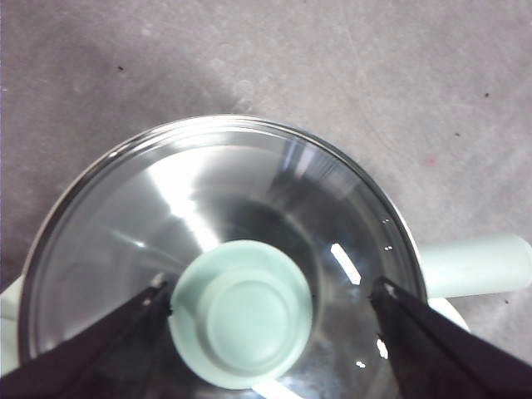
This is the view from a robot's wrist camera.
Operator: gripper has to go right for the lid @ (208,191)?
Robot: no
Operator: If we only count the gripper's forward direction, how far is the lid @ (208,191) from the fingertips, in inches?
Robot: Approximately 1.7 inches.
